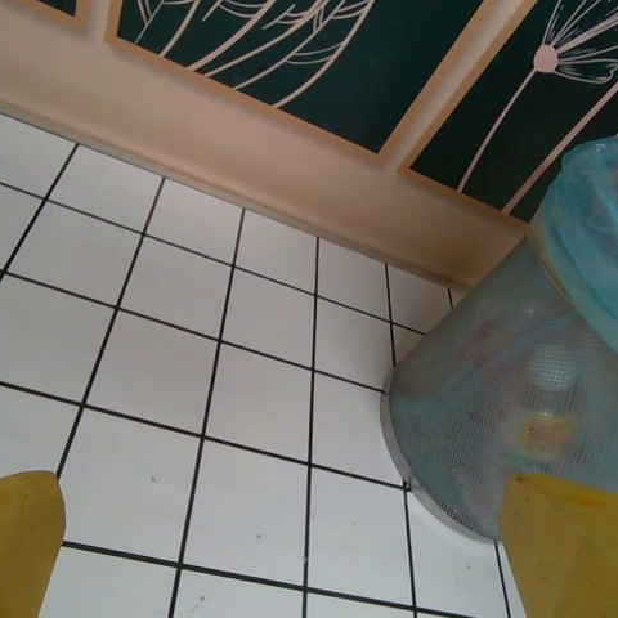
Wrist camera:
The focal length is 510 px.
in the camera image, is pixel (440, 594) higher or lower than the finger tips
lower

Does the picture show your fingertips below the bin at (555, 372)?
yes

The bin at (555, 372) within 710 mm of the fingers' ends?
yes

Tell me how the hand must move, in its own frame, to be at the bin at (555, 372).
right 182 mm, down 111 mm, forward 212 mm

